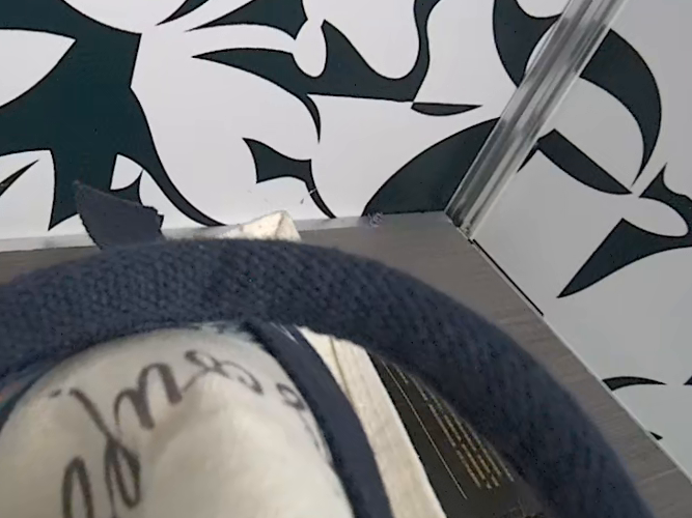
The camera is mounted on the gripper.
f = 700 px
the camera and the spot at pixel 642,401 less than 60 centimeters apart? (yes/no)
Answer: No.
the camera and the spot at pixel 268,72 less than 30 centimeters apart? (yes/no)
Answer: No.
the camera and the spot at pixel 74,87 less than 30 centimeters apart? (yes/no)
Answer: No.
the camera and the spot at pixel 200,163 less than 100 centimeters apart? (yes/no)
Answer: Yes.
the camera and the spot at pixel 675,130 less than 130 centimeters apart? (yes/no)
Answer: Yes.
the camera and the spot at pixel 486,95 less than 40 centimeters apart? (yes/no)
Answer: No.
